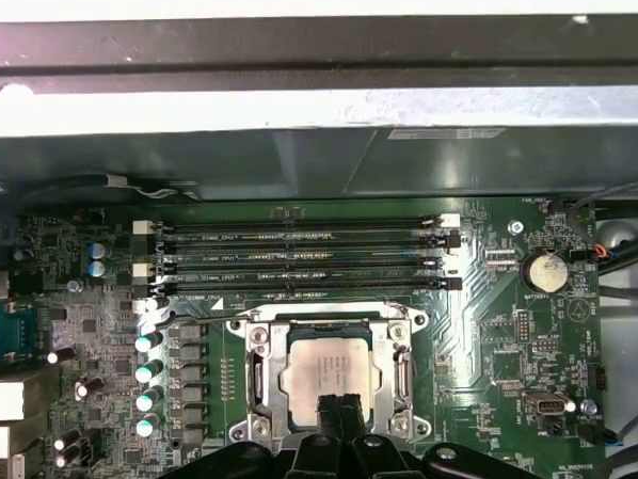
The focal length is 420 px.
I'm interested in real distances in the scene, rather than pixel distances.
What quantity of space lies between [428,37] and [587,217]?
0.658 feet

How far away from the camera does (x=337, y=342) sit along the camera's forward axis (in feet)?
0.690

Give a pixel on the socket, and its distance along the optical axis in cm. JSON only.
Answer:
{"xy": [258, 378], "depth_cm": 21.0}

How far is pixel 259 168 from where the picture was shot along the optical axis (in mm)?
159

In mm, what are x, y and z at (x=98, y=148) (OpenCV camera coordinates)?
(-71, -29, 134)

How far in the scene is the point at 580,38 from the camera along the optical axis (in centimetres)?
7.1

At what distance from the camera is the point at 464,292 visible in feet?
0.727

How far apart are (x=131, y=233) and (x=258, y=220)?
0.217 ft

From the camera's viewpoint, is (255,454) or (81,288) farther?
(81,288)

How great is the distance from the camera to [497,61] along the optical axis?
0.071 m

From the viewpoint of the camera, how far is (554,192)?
211 millimetres

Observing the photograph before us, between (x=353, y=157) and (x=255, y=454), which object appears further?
(x=353, y=157)

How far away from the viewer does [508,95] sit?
7.2cm

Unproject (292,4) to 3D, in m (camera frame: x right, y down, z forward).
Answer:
(-0.004, -0.039, 0.070)

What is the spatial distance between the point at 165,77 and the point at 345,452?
0.101 m

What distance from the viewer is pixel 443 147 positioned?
131 mm

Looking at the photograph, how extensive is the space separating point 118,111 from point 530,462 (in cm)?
24.9

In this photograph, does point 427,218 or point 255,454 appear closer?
point 255,454
